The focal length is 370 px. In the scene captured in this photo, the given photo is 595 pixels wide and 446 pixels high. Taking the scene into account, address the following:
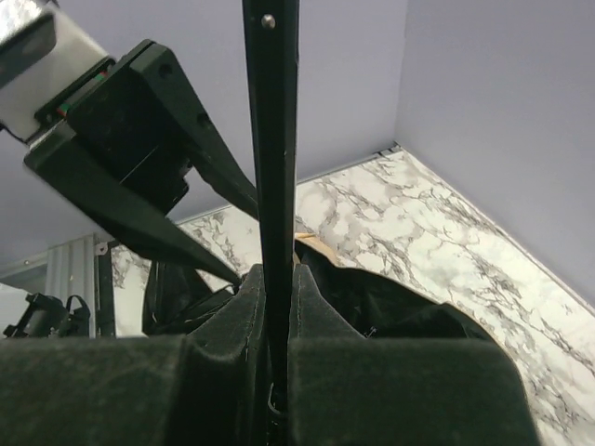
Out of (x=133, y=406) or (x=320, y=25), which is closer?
(x=133, y=406)

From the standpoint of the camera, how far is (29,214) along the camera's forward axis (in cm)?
69.5

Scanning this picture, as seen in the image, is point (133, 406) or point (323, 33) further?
point (323, 33)

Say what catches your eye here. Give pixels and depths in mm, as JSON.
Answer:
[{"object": "shaft", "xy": [277, 139], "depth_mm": 71}]

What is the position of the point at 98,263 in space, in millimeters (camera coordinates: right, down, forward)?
(-405, 77, 726)

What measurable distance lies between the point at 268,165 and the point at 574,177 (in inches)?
24.18

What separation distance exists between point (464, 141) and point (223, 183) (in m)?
0.64

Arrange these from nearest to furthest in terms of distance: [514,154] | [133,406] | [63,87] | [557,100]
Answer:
[133,406]
[63,87]
[557,100]
[514,154]

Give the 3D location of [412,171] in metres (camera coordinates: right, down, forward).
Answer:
(0.257, -0.122, 0.834)

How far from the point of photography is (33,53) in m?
0.16

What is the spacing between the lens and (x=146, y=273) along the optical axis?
0.69 m

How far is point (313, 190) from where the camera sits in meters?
0.82

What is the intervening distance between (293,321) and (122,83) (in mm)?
162

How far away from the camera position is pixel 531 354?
0.52m

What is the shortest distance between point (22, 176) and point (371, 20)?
2.344ft

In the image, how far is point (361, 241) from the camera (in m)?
0.70

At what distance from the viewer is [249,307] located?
98mm

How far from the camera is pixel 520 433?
3.1 centimetres
